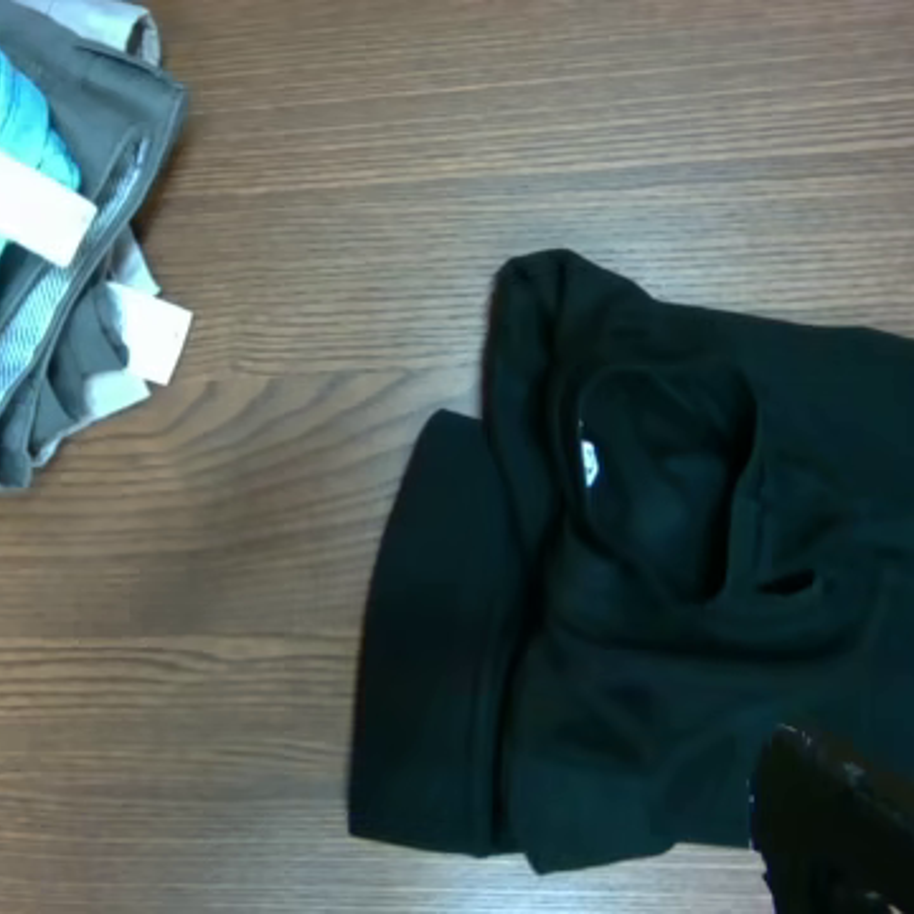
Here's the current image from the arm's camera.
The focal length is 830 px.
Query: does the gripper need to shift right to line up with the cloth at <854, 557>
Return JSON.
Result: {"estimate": true}
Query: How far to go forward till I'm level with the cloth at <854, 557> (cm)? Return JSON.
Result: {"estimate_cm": 23.4}
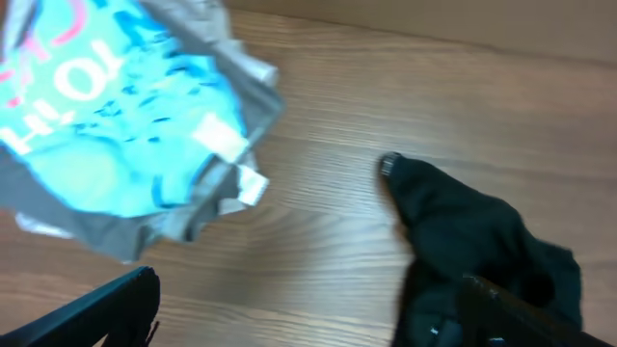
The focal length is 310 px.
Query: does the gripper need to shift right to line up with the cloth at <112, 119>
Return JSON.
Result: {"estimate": false}
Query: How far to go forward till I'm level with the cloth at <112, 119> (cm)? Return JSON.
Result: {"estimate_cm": 22.3}
